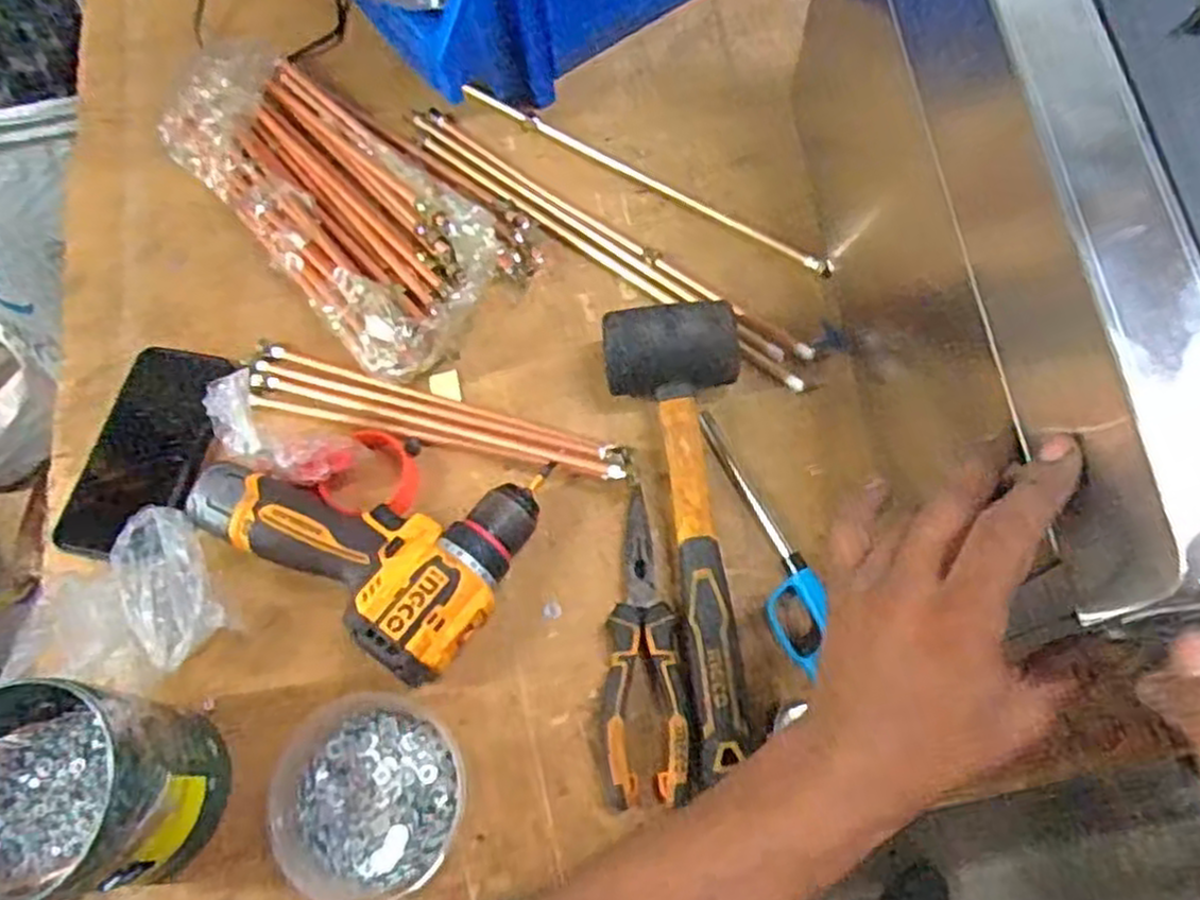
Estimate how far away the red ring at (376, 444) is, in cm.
57.2
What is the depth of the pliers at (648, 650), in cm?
52.8
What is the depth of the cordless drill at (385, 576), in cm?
55.0
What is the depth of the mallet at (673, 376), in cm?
52.7
